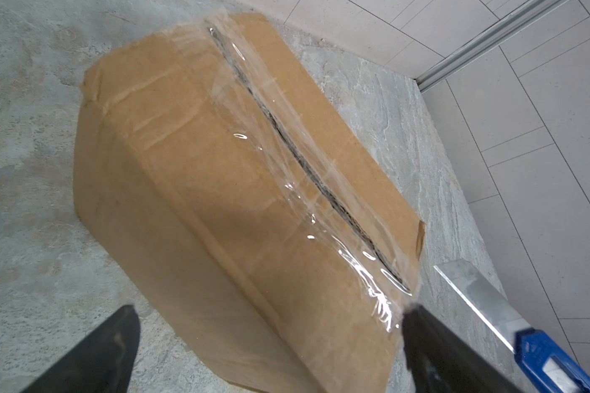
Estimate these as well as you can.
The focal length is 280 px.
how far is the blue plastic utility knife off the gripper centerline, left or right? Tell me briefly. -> 15.6 cm right or so.
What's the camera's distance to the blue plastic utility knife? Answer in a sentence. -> I'd estimate 15.0 cm.
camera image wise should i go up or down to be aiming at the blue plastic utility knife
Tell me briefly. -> Should be down.
